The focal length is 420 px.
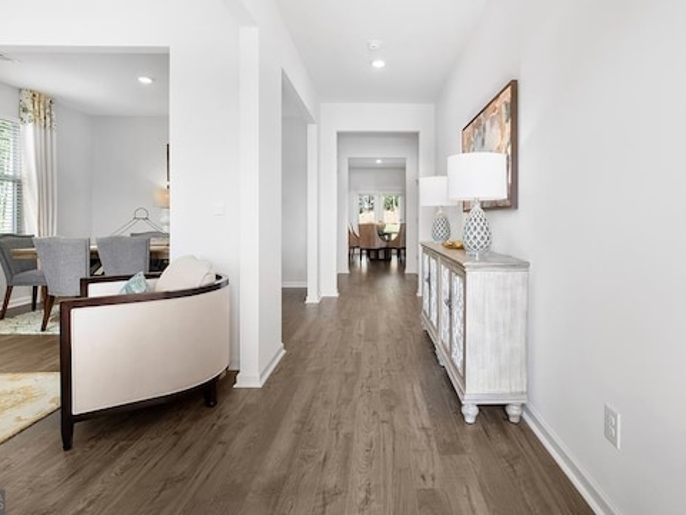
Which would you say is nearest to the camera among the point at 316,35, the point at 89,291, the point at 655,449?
the point at 655,449

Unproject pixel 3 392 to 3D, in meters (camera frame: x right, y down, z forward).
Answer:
(-1.97, 0.79, 2.70)

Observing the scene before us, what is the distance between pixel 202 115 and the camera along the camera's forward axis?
3070 mm

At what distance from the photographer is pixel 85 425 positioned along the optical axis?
2.26 meters

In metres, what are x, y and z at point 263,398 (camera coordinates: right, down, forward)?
(-0.45, 0.82, 2.54)

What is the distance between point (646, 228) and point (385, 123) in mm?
5098

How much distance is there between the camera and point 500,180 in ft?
7.22

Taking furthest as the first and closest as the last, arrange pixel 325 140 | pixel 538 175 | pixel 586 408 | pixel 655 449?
pixel 325 140 > pixel 538 175 > pixel 586 408 > pixel 655 449

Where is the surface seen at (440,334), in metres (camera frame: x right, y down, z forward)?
(0.67, 0.52, 2.81)

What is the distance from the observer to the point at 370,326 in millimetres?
4153

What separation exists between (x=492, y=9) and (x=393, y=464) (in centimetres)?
300

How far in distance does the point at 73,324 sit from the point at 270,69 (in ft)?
6.75

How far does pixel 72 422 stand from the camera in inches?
80.2

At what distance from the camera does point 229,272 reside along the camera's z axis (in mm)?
3078

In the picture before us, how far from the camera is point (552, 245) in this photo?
6.10 feet

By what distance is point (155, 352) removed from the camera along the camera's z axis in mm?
2178

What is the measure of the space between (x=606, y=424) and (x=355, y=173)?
11.6 metres

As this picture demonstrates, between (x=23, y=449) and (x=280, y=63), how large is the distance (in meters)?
2.90

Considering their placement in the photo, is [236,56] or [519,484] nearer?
[519,484]

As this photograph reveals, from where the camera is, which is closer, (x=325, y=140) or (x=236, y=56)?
(x=236, y=56)

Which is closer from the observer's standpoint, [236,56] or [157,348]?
[157,348]

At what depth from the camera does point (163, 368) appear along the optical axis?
2208mm

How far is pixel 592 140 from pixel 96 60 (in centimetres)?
482
